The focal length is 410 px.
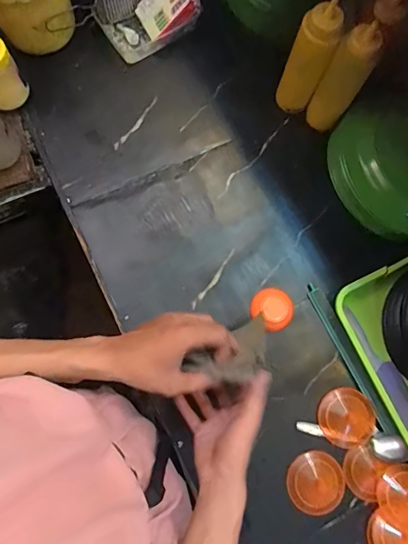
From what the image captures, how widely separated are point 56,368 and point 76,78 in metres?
0.527

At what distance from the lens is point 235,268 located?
0.653 meters

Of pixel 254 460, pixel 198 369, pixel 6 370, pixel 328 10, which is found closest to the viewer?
pixel 6 370

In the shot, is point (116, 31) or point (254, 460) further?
point (116, 31)

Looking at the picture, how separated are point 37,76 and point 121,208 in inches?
11.26

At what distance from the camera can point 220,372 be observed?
1.558 feet

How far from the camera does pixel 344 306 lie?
635mm

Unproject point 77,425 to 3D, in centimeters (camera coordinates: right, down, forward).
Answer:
(-10.7, 13.1, 34.9)

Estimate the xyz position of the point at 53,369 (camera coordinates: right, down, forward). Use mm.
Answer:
(-154, 99, 419)

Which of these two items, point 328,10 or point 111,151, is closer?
point 328,10

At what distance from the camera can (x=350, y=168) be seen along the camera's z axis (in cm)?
69.3

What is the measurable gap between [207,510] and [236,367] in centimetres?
15.2

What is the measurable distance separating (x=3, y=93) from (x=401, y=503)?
2.794 ft

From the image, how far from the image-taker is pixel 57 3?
2.076ft

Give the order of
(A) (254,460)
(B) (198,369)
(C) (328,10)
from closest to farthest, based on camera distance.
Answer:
(B) (198,369) → (C) (328,10) → (A) (254,460)

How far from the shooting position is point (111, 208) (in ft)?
2.181

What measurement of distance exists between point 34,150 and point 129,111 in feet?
0.564

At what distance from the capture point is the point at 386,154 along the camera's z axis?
68.2 cm

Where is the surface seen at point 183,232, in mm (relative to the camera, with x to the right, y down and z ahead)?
(-33, -64, 660)

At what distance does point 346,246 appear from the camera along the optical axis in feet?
2.178

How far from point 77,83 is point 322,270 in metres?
0.527

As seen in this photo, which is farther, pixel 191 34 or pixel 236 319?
pixel 191 34

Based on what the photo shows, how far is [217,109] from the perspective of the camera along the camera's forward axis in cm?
71.7
